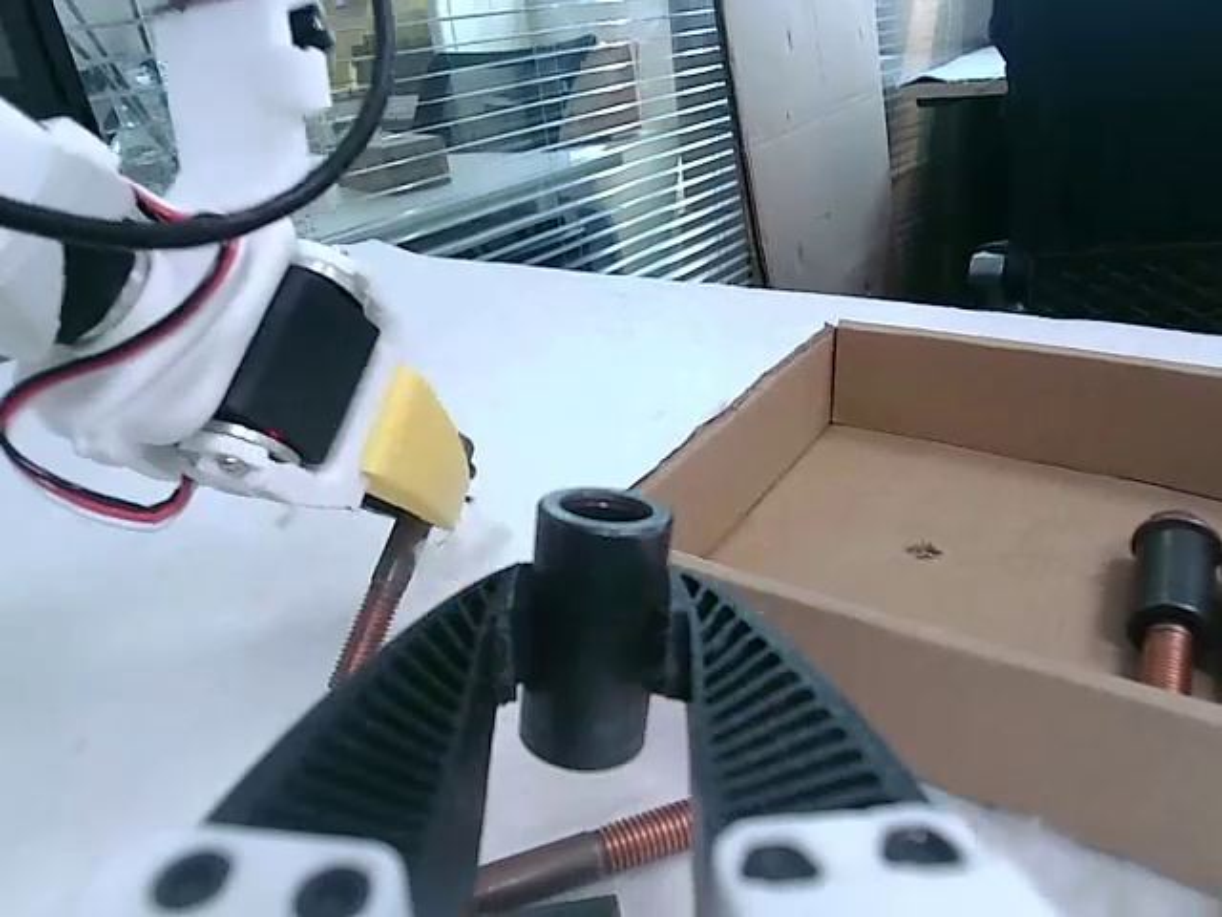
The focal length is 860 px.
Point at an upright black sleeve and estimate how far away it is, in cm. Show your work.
Location: (596, 619)
Edge pixels: (600, 490), (600, 770)
Span in the image = 770 - 490 = 280 px
Actual span ≈ 3.9 cm
Depth = focal length × actual span / span in the image = 860 × 3.9 / 280 = 12.0 cm
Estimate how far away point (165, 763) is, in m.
0.227
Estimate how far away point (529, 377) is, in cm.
43.4
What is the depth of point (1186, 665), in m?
0.196
